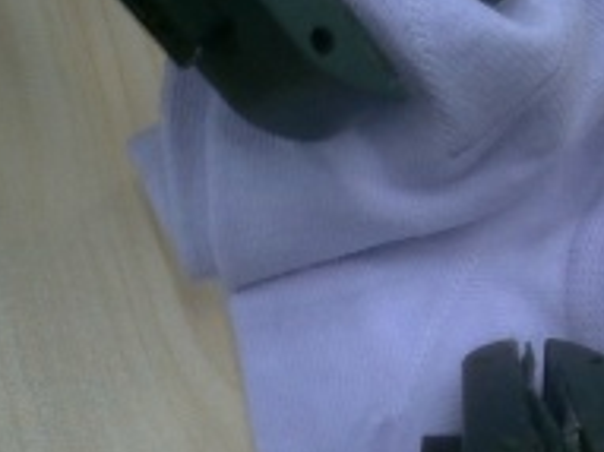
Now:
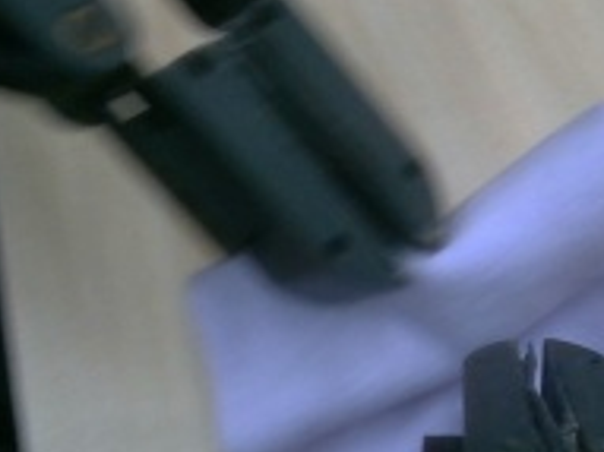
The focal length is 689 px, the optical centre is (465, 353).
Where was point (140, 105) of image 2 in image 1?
moved
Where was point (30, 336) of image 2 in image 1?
out of view
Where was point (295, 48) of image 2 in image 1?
moved
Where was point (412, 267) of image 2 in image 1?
moved
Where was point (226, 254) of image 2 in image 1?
moved
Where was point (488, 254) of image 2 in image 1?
moved
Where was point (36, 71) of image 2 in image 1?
moved
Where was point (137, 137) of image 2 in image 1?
moved
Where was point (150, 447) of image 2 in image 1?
[17, 195]
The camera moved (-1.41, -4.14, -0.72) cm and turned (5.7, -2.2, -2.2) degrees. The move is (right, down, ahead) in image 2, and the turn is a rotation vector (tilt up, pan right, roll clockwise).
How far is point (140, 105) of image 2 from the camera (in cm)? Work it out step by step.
In image 1: it moved, so can't triangulate
Estimated depth ≈ 7.8 cm
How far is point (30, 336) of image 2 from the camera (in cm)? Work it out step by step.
In image 1: out of view, so can't triangulate
Estimated depth ≈ 16.0 cm
